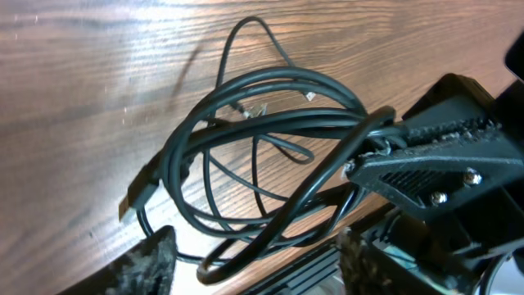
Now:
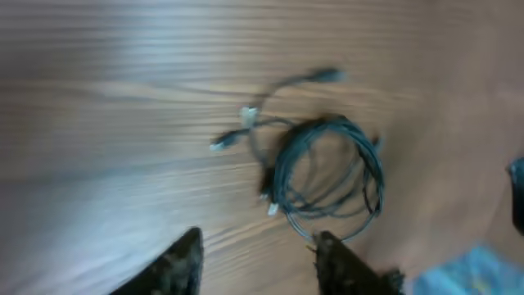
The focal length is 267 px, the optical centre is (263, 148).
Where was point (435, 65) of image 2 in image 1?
out of view
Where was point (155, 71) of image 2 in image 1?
out of view
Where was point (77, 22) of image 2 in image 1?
out of view
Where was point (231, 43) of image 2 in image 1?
out of view
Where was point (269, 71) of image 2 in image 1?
out of view
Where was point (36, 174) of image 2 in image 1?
[55, 118]
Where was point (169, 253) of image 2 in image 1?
on the gripper
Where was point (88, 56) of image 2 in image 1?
out of view
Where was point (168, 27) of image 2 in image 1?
out of view
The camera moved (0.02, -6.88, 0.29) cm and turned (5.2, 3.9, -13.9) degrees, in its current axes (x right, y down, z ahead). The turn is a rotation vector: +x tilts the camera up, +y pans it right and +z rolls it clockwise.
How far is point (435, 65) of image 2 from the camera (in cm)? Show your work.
Same point in image 1: out of view, so can't triangulate
Estimated depth: about 39.4 cm
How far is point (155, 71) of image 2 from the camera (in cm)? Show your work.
Same point in image 1: out of view, so can't triangulate
Estimated depth: about 22.3 cm
